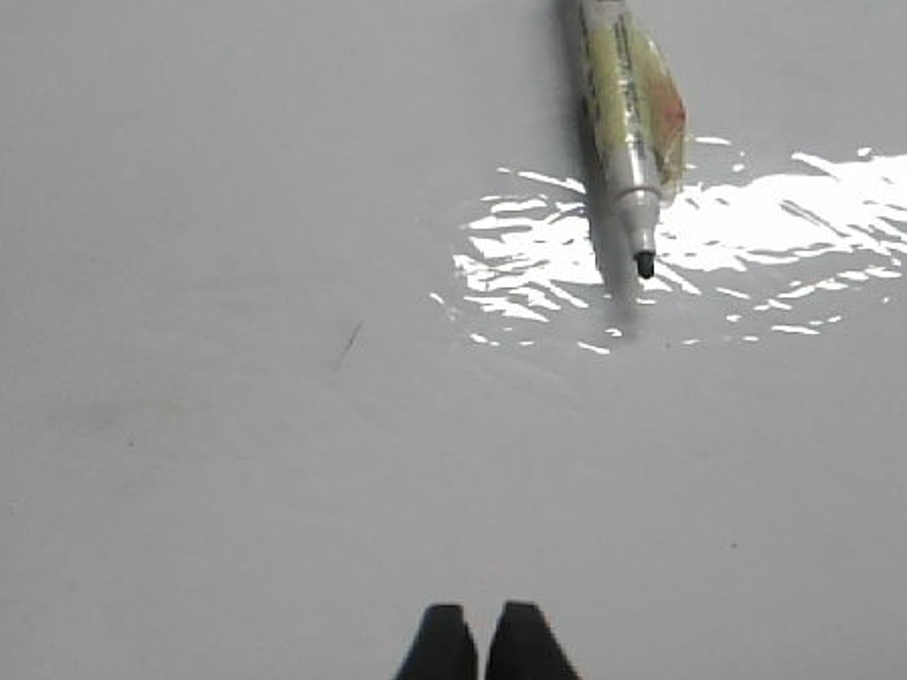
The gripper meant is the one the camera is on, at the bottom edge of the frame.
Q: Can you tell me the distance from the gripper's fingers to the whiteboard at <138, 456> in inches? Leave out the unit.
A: 7.2
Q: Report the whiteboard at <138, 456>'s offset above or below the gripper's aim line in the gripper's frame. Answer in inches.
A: 1.6 down
